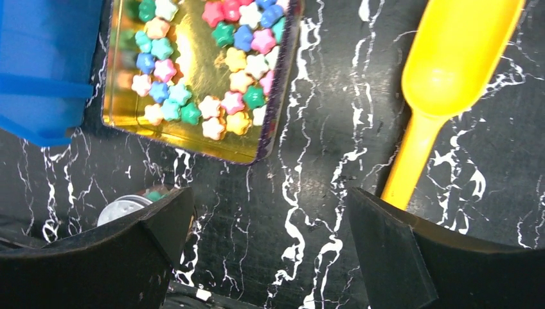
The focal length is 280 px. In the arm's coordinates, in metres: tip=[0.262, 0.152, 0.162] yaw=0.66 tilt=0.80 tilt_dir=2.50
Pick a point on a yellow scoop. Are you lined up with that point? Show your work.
Yellow scoop: pixel (466, 27)
Going straight down, the gripper lands at: (307, 159)
Error right in the image ~ 0.127 m
Error up in the image ~ 0.109 m
Image right, in the arm's axes = (cos(yaw), sin(yaw)) = (cos(0.66), sin(0.66)) = (0.790, 0.613)
Image up, in the arm's axes = (-sin(yaw), cos(yaw)) = (-0.613, 0.790)
Move = error right * image right + error up * image up = 0.127 * (0.790, 0.613) + 0.109 * (-0.613, 0.790) = (0.034, 0.164) m
Goal = tip + move = (0.262, 0.152) + (0.034, 0.164) = (0.296, 0.316) m
Distance to move = sqrt(0.034**2 + 0.164**2) = 0.167 m
Lined up (within 0.02 m)? 0.167 >= 0.02, so no
